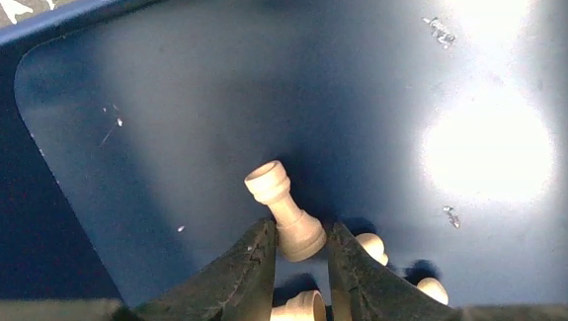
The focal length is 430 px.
Query: Hey, which is nearer the camera, point (529, 166) or point (174, 267)?
(A) point (174, 267)
(B) point (529, 166)
Result: (B)
Query: Depth reading at point (386, 77)?
(A) 2.8 cm
(B) 12.5 cm
(C) 5.9 cm
(D) 1.3 cm
Result: (B)
Query: If I'm looking through this camera, how far away is point (170, 315)?
(A) 12.4 cm
(B) 7.0 cm
(C) 3.9 cm
(D) 22.1 cm
Result: (B)
Query: Would you say point (560, 62) sits under 5.2 cm away from the camera?
(A) No
(B) Yes
Result: (A)
Query: How far is point (552, 63) from where the picture was taken?
(A) 11.5 cm
(B) 8.2 cm
(C) 5.8 cm
Result: (A)
Query: how far away is point (353, 0) from the camera in this shot
(A) 23.2 cm
(B) 6.1 cm
(C) 11.9 cm
(D) 3.2 cm
Result: (C)
